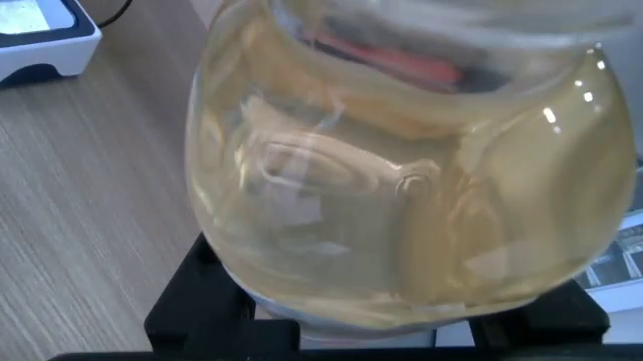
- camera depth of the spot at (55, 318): 25.9 cm.
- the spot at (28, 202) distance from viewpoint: 27.7 cm.
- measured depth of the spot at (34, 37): 27.8 cm.
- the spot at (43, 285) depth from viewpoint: 26.2 cm.
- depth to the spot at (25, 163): 28.8 cm.
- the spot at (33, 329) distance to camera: 24.7 cm.
